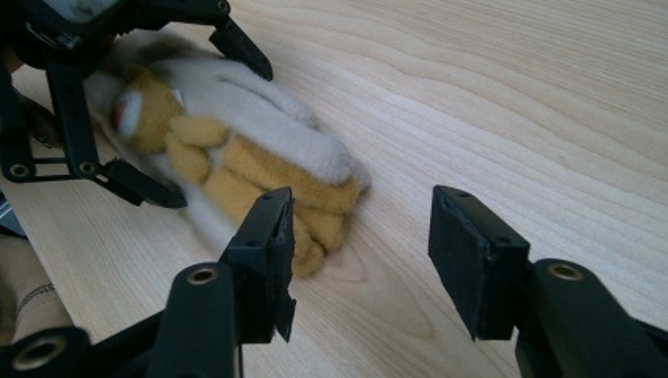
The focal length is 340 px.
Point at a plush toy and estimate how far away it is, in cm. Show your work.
Position in the image: (224, 133)
Opposite edges: (182, 191), (284, 89)
Apparent size = √((284 − 182)² + (191 − 89)²) = 144 px
Physical size ≈ 7.5 cm
Depth = focal length × physical size / apparent size = 340 × 7.5 / 144 = 17.7 cm
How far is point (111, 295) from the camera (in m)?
0.184
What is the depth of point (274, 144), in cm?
15.6
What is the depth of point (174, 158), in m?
0.170
